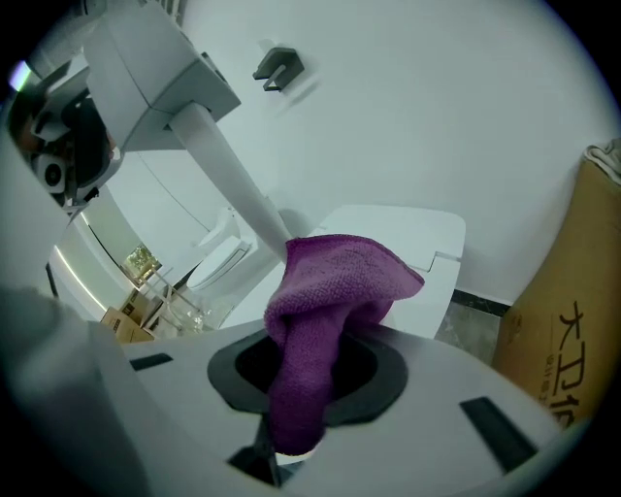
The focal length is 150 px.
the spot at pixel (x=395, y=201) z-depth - 45 cm
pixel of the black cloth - black cloth not visible
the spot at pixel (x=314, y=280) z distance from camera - 8 cm
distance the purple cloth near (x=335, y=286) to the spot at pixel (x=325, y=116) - 57 cm
